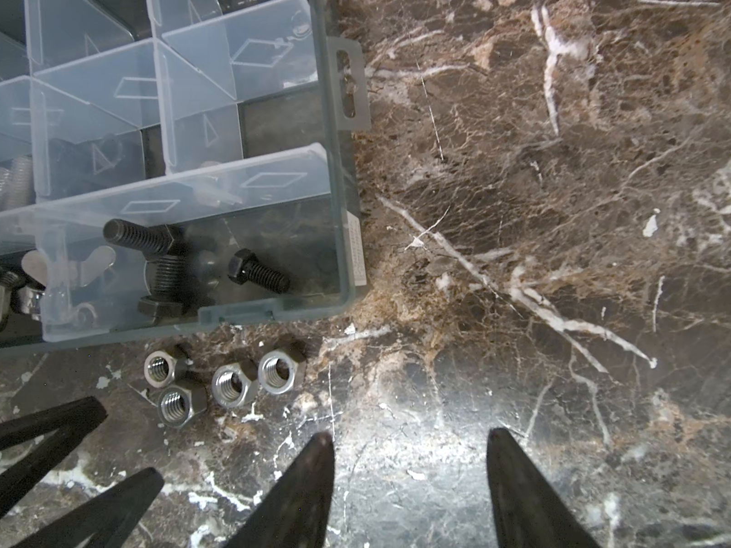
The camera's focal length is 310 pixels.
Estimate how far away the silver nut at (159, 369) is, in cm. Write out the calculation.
Actual size ≈ 2.6 cm
Edge pixels: (143, 372), (186, 364)
Apparent size = √((186 - 143)² + (372 - 364)²) = 44 px
Depth = focal length × actual size / apparent size = 310 × 2.6 / 44 = 18.3 cm
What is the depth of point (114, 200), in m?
0.15
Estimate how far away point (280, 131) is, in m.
0.20
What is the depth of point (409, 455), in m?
0.18
